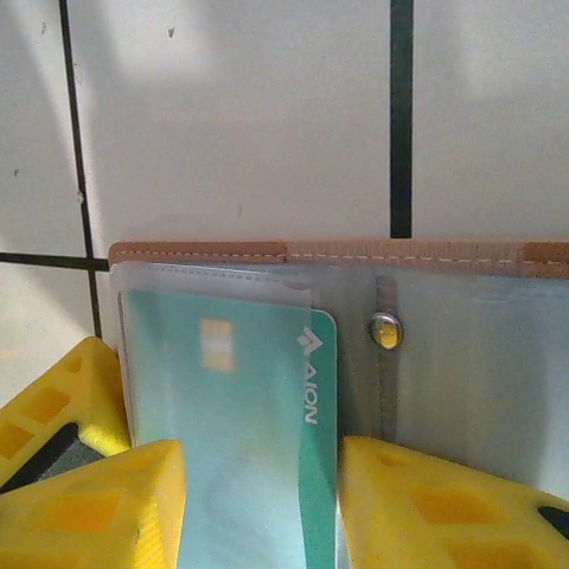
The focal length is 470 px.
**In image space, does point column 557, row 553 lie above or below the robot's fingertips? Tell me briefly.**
Point column 557, row 553 appears below the robot's fingertips in the image.

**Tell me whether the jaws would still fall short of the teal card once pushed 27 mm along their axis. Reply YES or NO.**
NO

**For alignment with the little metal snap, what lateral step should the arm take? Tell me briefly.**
I'd say 22 mm right.

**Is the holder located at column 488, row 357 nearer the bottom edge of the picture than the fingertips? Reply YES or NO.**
NO.

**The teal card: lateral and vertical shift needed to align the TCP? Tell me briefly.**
The move is 7 mm left and 4 mm up.

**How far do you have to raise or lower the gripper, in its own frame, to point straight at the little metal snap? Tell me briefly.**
Nudge it 29 mm up.

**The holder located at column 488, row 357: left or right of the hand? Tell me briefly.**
Right, as far as I can tell.

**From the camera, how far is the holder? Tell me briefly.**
73 mm from the camera.

